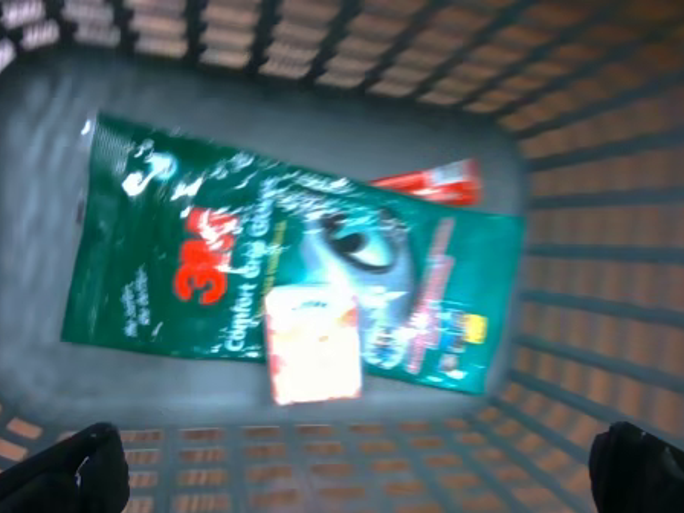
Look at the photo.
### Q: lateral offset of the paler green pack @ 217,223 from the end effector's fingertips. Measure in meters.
0.092 left

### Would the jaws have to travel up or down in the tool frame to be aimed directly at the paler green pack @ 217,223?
down

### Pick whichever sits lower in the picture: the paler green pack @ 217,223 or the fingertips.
The fingertips.

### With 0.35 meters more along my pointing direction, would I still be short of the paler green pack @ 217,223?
No.

